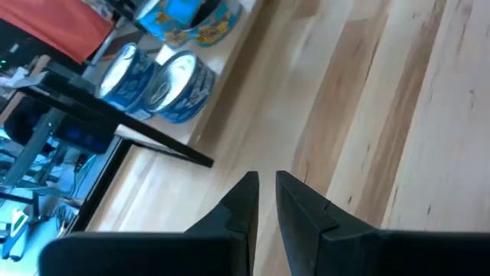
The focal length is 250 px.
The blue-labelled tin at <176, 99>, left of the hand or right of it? Left.
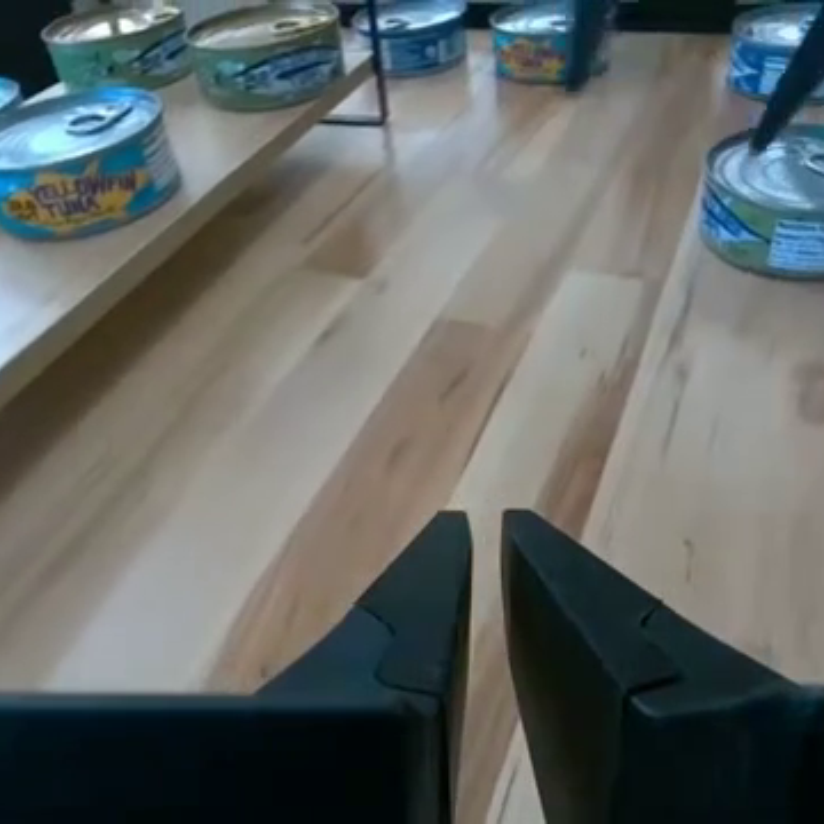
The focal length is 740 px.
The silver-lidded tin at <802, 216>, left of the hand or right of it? Right.
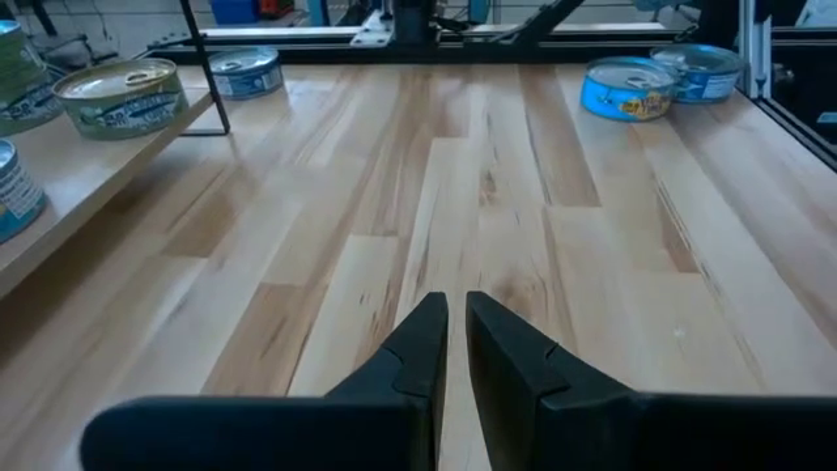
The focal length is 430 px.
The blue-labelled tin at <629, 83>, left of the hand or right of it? Right.
